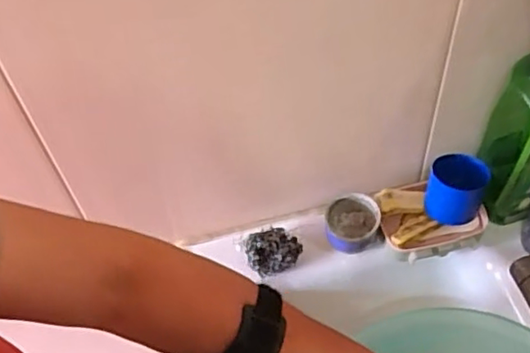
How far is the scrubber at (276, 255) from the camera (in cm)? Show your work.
Endpoints: (248, 263), (302, 245)
Real span ≈ 6.8 cm
Apparent span = sqrt((302 - 248)^2 + (263 - 245)^2) = 57 px
Focal length ≈ 610 px
Depth = focal length * real span / apparent span = 610 * 6.8 / 57 = 72.8 cm
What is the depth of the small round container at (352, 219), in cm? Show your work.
Endpoints: (352, 192), (352, 253)
Real span ≈ 7.3 cm
Apparent span = 253 - 192 = 61 px
Depth = focal length * real span / apparent span = 610 * 7.3 / 61 = 73.0 cm
